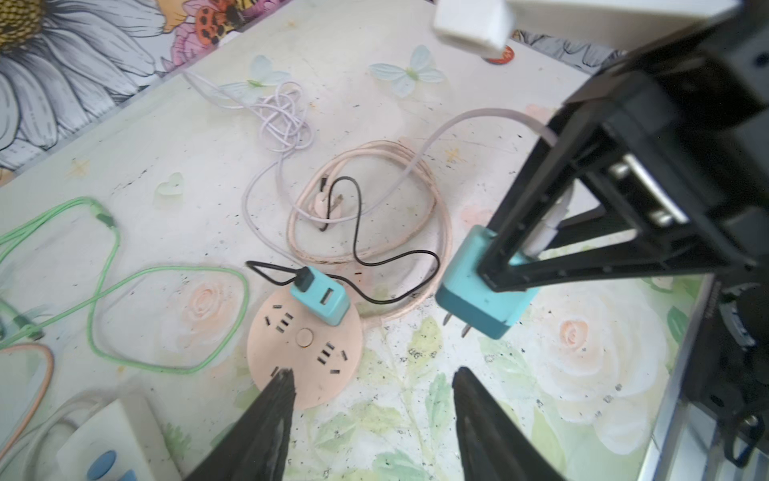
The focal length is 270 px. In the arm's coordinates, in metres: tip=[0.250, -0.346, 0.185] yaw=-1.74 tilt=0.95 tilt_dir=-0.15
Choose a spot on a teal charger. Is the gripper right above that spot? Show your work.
Teal charger: pixel (316, 289)
Spot straight below the gripper: (378, 384)
Offset right in the picture ~ -0.046 m
Offset up in the picture ~ 0.063 m
Picture right, in the arm's axes = (cos(yaw), sin(yaw)) = (cos(-1.74), sin(-1.74)) = (-0.168, -0.986)
Picture up, in the arm's axes = (-sin(yaw), cos(yaw)) = (0.986, -0.168)
Move = offset right * picture right + offset up * picture up = -0.046 * (-0.168, -0.986) + 0.063 * (0.986, -0.168) = (0.070, 0.035) m
Goal = tip + move = (0.250, -0.346) + (0.070, 0.035) = (0.320, -0.311) m
Length of the move = sqrt(0.070**2 + 0.035**2) = 0.078 m
Lined up (within 0.02 m)? 0.078 >= 0.02, so no
